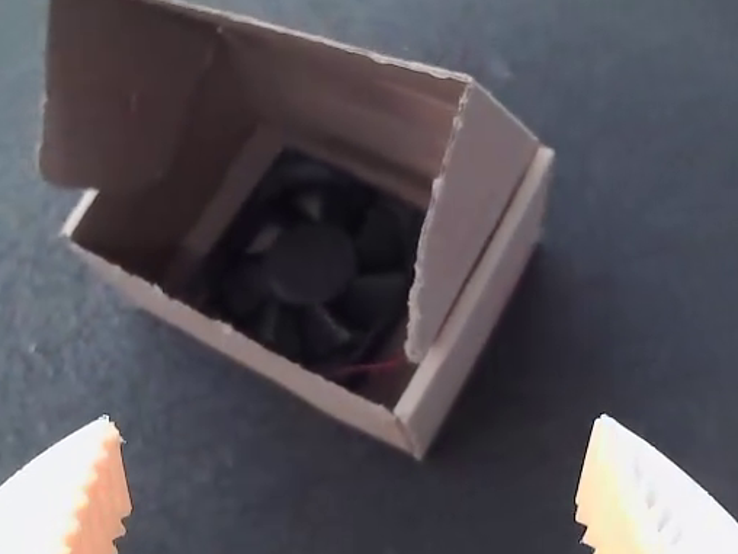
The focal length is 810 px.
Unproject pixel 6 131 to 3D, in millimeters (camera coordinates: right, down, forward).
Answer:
(-239, -100, 476)

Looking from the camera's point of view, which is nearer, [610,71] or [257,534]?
[257,534]

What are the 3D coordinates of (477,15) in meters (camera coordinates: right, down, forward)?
(0.067, -0.161, 0.462)

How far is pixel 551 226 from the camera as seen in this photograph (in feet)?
1.318

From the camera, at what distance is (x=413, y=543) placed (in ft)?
1.145

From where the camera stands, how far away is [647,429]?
0.355 meters

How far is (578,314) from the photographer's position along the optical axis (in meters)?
0.382

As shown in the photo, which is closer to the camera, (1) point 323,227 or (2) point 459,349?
(2) point 459,349

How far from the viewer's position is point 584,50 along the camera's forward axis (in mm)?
444

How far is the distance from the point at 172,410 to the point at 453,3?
0.293 metres

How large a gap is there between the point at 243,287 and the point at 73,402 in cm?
11.5

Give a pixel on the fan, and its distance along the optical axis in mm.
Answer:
(302,263), 367 mm

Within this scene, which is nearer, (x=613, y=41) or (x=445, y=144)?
(x=445, y=144)

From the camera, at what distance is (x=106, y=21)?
0.291 m

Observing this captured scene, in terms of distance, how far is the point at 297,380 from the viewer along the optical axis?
12.45 inches

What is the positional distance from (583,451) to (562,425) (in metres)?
0.016

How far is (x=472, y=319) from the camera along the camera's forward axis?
309mm

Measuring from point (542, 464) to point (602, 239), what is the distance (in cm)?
12.0
